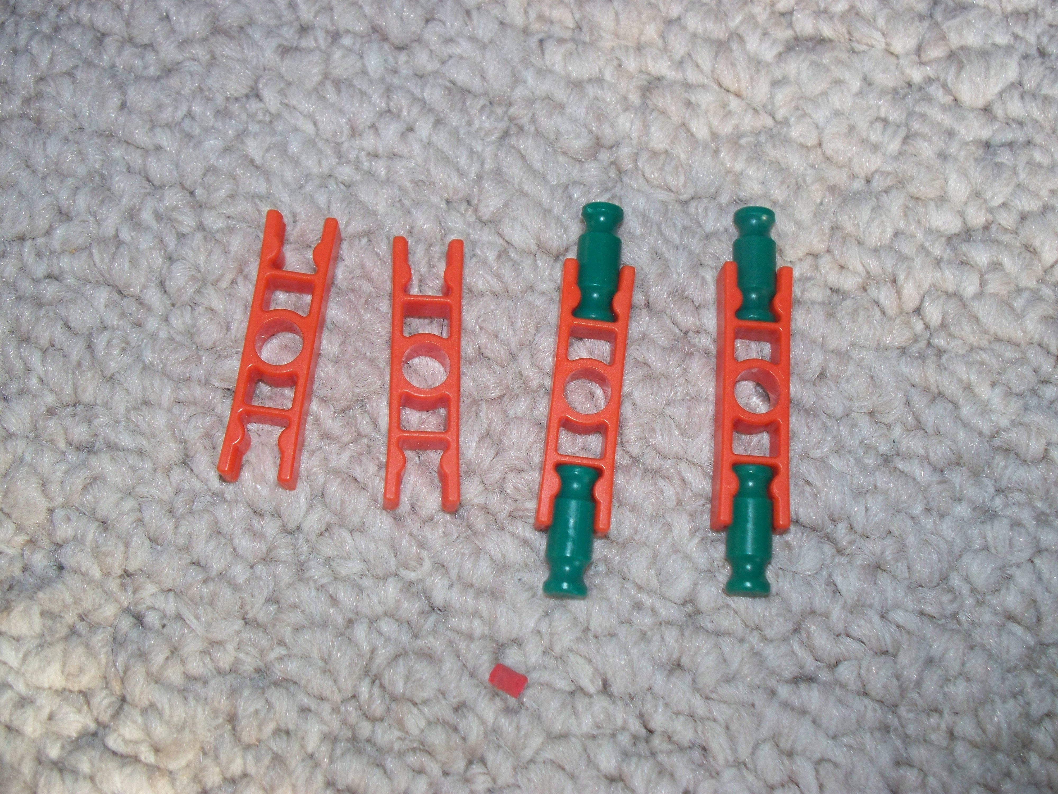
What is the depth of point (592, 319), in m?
0.196
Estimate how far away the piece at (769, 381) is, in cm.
20.2
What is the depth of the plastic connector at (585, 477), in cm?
19.9
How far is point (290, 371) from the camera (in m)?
0.195
